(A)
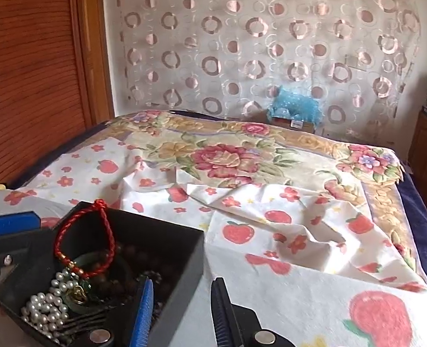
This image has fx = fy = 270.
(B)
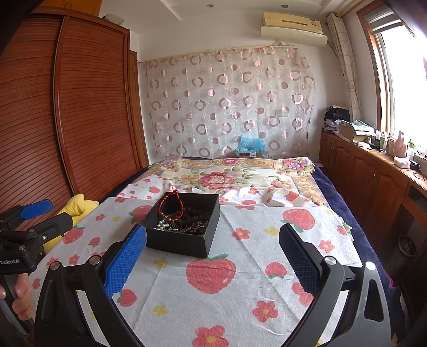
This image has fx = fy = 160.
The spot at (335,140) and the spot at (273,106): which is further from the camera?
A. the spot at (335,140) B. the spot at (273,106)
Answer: B. the spot at (273,106)
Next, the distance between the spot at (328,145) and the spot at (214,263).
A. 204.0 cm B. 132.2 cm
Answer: A. 204.0 cm
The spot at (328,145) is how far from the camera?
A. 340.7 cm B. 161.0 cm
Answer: B. 161.0 cm
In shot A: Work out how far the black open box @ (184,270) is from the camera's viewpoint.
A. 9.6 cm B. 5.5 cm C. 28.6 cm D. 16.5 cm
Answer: D. 16.5 cm
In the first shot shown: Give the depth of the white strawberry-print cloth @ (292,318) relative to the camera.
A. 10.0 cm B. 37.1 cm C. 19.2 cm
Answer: C. 19.2 cm
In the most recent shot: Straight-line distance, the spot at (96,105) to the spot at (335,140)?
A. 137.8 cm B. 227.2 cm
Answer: B. 227.2 cm
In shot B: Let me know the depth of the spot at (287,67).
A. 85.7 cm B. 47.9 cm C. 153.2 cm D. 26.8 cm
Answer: C. 153.2 cm
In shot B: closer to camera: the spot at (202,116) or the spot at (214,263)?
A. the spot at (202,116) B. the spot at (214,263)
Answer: B. the spot at (214,263)
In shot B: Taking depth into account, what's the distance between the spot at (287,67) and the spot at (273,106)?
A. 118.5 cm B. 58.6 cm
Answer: B. 58.6 cm
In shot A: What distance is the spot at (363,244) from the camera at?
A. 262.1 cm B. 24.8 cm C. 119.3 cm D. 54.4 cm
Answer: D. 54.4 cm
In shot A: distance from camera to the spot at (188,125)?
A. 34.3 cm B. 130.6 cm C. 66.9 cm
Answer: B. 130.6 cm
